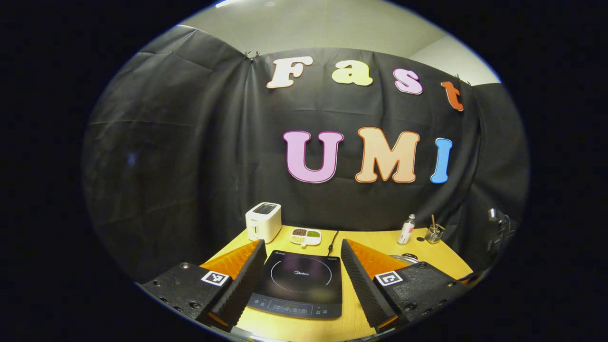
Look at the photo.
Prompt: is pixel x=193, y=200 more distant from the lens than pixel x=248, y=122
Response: no

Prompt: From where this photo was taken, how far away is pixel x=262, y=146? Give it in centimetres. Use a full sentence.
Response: From the lens, pixel x=262, y=146 is about 81.4cm away.

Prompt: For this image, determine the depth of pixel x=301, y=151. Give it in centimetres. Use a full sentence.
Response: The distance from the camera to pixel x=301, y=151 is 77.4cm.

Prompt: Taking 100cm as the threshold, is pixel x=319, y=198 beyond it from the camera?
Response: no

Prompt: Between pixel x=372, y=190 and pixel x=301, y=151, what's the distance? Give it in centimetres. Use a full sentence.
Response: The distance from pixel x=372, y=190 to pixel x=301, y=151 is 43.4cm.

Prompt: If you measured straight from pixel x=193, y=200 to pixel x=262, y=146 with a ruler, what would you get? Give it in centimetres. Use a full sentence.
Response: Measured point to point, pixel x=193, y=200 and pixel x=262, y=146 are 50.3cm apart.

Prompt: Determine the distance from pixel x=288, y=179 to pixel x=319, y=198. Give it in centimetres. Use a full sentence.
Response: Measured in 3D, the distance from pixel x=288, y=179 to pixel x=319, y=198 is 20.0cm.

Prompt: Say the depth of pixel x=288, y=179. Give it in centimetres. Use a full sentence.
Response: From where the picture was taken, pixel x=288, y=179 is about 80.6cm away.

